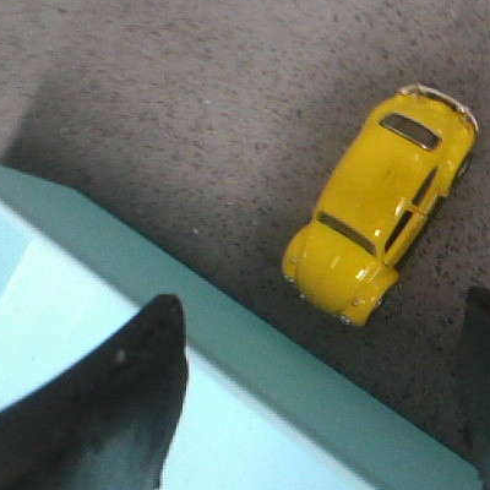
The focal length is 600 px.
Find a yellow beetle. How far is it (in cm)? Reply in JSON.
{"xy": [407, 156], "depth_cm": 23.4}
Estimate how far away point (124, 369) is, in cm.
8.5
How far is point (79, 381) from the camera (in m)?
0.08
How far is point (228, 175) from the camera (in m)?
0.30
